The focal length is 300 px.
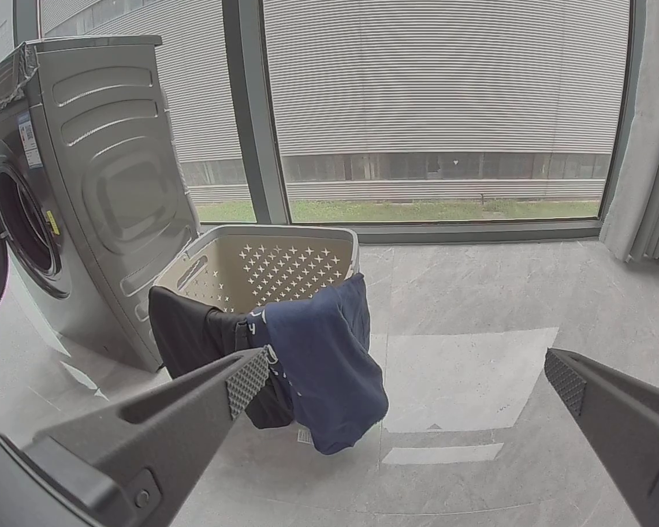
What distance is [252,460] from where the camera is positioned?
607mm

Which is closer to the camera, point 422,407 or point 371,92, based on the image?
point 422,407

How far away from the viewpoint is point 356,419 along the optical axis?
53.1 centimetres

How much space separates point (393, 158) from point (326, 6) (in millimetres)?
614

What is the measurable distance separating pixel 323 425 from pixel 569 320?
0.736m

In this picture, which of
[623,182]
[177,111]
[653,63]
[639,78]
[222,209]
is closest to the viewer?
[653,63]

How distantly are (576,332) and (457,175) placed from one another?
71.5 centimetres

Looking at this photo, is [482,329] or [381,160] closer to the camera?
[482,329]

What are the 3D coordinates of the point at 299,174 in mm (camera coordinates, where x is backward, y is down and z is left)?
(-1209, -359, 131)

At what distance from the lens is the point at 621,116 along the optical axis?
72.8 cm

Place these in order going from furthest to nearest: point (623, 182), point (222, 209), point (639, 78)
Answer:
1. point (222, 209)
2. point (623, 182)
3. point (639, 78)

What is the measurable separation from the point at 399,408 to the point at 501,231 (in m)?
0.823

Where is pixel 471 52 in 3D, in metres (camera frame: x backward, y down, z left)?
(-0.777, -0.714, -0.463)

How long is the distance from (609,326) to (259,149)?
1.289 meters

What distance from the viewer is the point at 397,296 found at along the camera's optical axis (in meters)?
0.954

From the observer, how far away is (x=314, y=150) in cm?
113.0

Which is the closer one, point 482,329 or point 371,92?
point 482,329

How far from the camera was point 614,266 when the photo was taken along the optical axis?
821mm

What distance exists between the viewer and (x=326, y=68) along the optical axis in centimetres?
93.0

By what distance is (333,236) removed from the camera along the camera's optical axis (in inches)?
25.75

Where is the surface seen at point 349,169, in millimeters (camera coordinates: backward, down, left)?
(-1148, -367, -73)

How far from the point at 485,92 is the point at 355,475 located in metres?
1.182

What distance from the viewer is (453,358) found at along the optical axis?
729 mm
